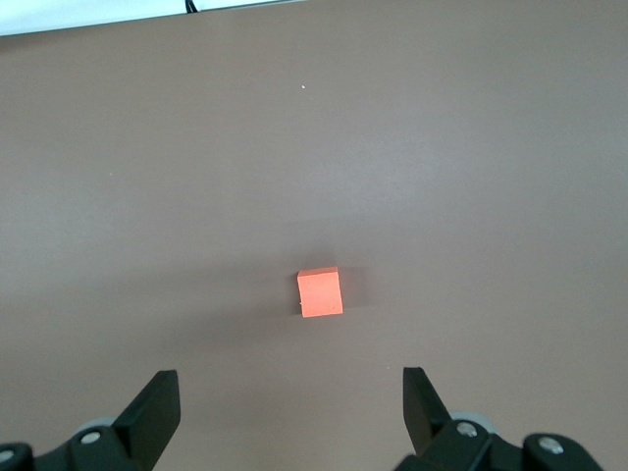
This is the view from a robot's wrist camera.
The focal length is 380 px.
The gripper tips — how far from the orange block at (320, 291)? Roughly 0.39 meters.
